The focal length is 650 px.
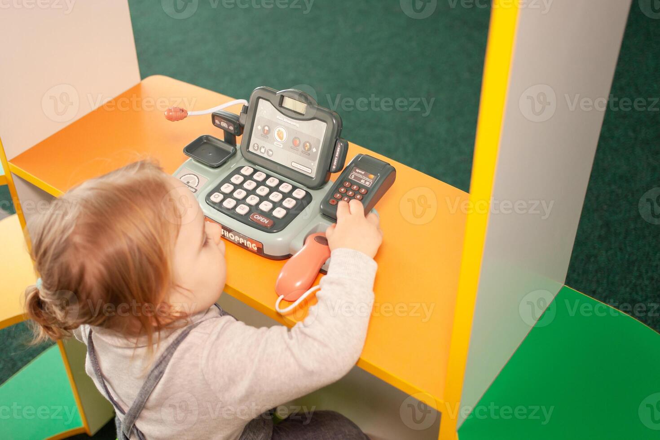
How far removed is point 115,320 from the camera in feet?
2.44

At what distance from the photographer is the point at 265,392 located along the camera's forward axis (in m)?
0.74

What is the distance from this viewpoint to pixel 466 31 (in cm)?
261

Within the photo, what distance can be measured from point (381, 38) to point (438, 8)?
35cm

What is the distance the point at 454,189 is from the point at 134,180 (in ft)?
1.75

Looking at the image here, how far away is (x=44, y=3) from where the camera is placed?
1.11 meters

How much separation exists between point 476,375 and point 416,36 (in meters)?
2.02

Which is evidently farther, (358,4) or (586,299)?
(358,4)

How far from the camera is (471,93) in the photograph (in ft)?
7.67

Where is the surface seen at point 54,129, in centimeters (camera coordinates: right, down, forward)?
(-50, -17, 118)

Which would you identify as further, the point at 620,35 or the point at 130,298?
the point at 620,35

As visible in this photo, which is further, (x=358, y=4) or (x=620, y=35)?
(x=358, y=4)

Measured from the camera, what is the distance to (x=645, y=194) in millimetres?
1971

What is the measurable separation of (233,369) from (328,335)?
0.12 m

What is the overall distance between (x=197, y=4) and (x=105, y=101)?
1728 mm

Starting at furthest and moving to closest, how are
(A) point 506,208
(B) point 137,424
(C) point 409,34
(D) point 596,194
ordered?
(C) point 409,34
(D) point 596,194
(B) point 137,424
(A) point 506,208

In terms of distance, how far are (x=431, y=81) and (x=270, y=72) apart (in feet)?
1.99

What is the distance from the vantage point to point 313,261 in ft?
2.85

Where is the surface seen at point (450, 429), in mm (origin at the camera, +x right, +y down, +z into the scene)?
(148, 258, 799)

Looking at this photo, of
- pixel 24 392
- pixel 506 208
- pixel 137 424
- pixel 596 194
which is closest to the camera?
pixel 506 208

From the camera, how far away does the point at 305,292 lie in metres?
0.85

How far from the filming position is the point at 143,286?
728 mm

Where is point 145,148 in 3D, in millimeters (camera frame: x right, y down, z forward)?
(-323, -125, 1134)
